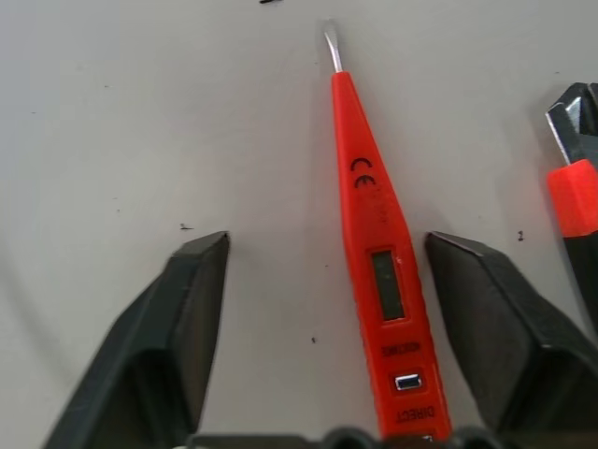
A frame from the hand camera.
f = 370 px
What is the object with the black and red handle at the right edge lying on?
A pale grey surface
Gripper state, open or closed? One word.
Open
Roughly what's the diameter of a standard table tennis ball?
A standard table tennis ball is 40 mm across.
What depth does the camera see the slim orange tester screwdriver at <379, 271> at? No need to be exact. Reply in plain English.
The depth is 4 inches.
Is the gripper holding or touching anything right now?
No, nothing is held
